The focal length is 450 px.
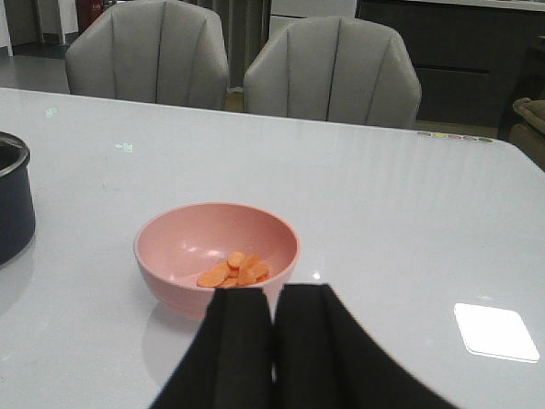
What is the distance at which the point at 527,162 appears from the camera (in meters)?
0.763

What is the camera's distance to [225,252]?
0.430 metres

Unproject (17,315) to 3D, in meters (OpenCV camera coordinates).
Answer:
(-0.201, 0.088, 0.357)

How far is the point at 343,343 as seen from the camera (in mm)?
87

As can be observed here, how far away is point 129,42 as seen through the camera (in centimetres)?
131.2

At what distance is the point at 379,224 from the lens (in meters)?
0.534

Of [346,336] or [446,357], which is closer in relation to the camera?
[346,336]

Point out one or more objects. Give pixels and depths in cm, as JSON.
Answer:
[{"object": "ham", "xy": [234, 271], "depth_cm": 40.8}, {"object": "bowl", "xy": [213, 252], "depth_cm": 42.8}]

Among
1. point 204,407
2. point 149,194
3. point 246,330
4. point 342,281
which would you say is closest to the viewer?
point 204,407

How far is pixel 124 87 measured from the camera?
134.3 centimetres

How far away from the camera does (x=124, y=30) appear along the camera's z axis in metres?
1.304

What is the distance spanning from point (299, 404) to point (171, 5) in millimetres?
1425

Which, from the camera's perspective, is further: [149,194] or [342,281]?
[149,194]

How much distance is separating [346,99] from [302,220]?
0.813 meters

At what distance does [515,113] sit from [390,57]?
2.171 ft

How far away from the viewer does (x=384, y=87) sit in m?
1.200

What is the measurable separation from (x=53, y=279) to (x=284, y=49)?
3.270ft

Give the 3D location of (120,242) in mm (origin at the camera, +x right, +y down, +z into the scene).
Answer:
(-155, 38, 460)
